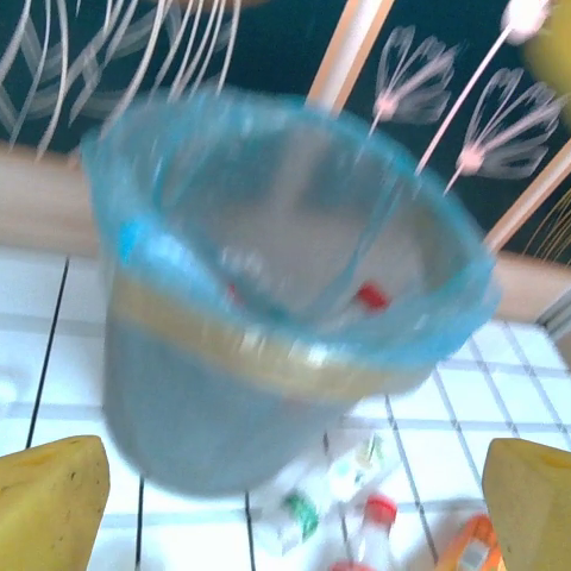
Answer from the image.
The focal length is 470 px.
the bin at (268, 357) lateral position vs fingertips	0.012m left
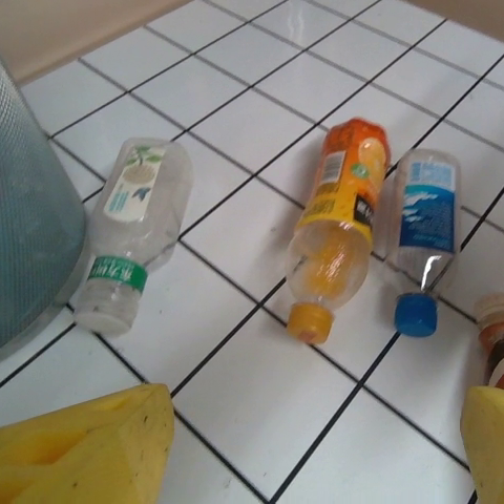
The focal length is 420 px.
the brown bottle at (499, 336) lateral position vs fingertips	0.130m right
